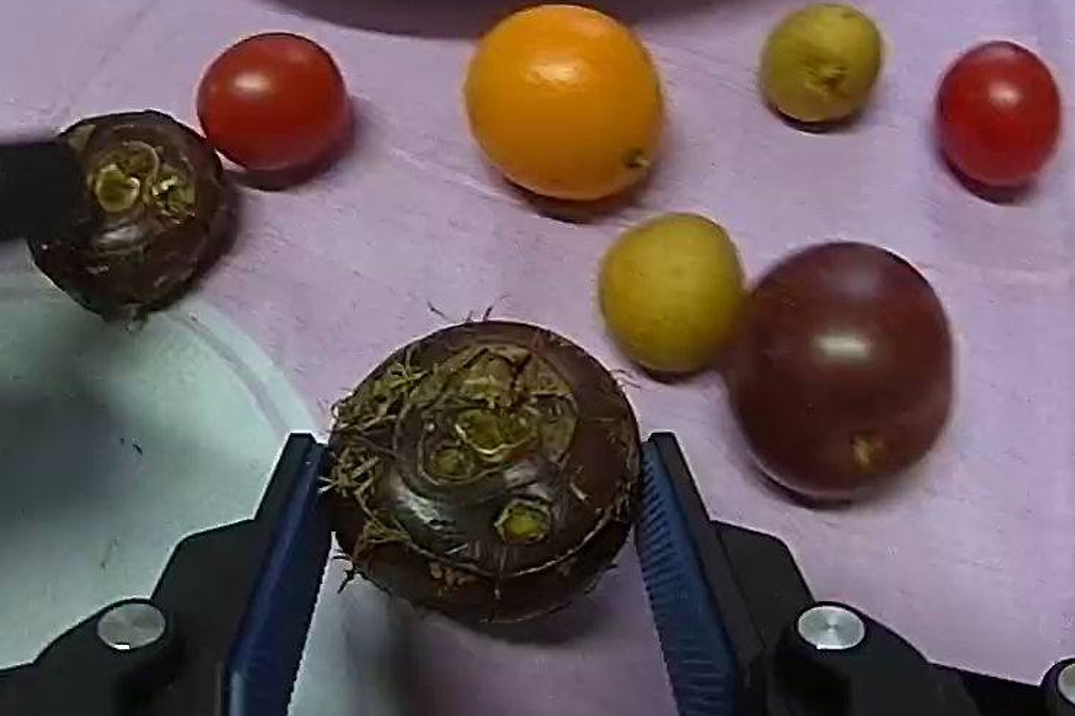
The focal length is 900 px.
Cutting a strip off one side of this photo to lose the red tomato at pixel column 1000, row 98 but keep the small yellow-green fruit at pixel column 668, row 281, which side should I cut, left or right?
Right.
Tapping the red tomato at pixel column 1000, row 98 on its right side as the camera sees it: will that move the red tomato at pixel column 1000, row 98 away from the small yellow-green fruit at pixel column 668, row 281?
No.
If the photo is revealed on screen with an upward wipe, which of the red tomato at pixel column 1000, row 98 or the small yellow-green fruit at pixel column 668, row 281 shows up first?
The small yellow-green fruit.
